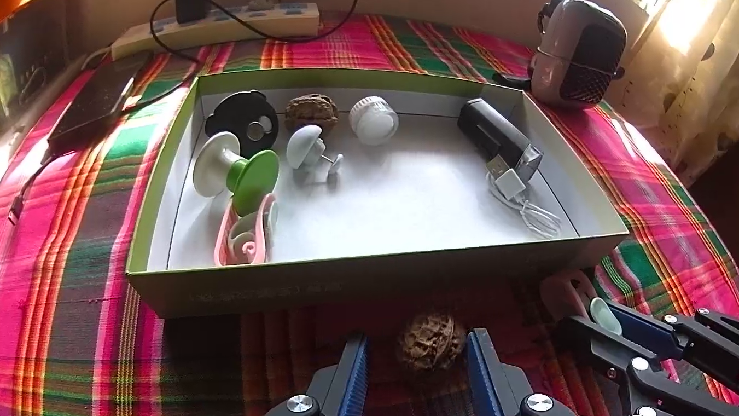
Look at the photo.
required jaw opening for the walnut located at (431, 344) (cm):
2.2
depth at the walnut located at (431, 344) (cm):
11.5
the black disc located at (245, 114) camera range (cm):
15.8
